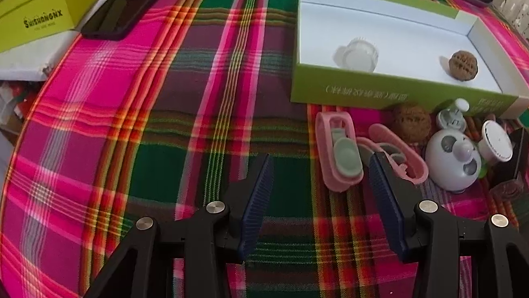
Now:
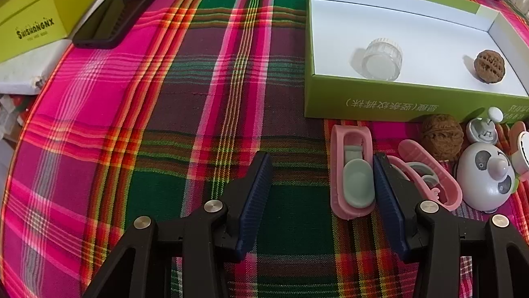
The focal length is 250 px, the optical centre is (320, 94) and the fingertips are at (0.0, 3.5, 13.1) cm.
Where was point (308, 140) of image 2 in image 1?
[293, 120]
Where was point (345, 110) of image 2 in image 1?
[325, 95]
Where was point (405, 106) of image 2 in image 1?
[378, 94]
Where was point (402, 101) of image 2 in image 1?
[375, 89]
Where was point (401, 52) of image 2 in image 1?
[377, 50]
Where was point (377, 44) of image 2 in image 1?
[356, 42]
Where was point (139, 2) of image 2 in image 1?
out of view
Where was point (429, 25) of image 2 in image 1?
[409, 29]
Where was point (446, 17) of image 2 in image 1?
[427, 21]
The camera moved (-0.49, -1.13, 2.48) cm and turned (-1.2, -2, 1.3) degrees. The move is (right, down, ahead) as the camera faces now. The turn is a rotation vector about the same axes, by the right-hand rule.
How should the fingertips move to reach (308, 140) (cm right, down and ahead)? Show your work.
Same point in image 1: (293, 120)
Lens distortion: small
With the camera's turn undone = (293, 120) rotated by (1.2, 2, -1.3) degrees = (302, 115)
Disparity in y = 115 - 140 = -25 px
Pixels from centre = 115 - 94 = 21 px
Depth = (focal length · move down - pixels from centre · move ahead) / disparity = (250 · (-1.13) - 21 · 2.48) / (-25) = (-282.5 - 52.08) / (-25) = -334.58 / (-25) = 13.4 cm
Right of the camera = (x - centre x) · depth / focal length = (308 - 320) · 13.4 / 250 = -0.6 cm
Down from the camera = (y - centre y) · depth / focal length = (140 - 94) · 13.4 / 250 = 2.5 cm
From the fingertips = (right, down, depth) - fingertips = (-0.6, 2.5, 13.4) - (0.0, 3.5, 13.1) = (-0.6, -1.0, 0.3) cm
Between the fingers? maybe
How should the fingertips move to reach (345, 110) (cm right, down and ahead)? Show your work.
Same point in image 1: (325, 95)
Lens distortion: small
With the camera's turn undone = (325, 95) rotated by (1.2, 2, -1.3) degrees = (334, 90)
Disparity in y = 90 - 110 = -20 px
Pixels from centre = 90 - 94 = -4 px
Depth = (focal length · move down - pixels from centre · move ahead) / disparity = (250 · (-1.13) - (-4) · 2.48) / (-20) = (-282.5 - (-9.92)) / (-20) = -272.58 / (-20) = 13.6 cm
Right of the camera = (x - centre x) · depth / focal length = (345 - 320) · 13.6 / 250 = 1.4 cm
Down from the camera = (y - centre y) · depth / focal length = (110 - 94) · 13.6 / 250 = 0.9 cm
From the fingertips = (right, down, depth) - fingertips = (1.4, 0.9, 13.6) - (0.0, 3.5, 13.1) = (1.4, -2.6, 0.5) cm
Between the fingers? no
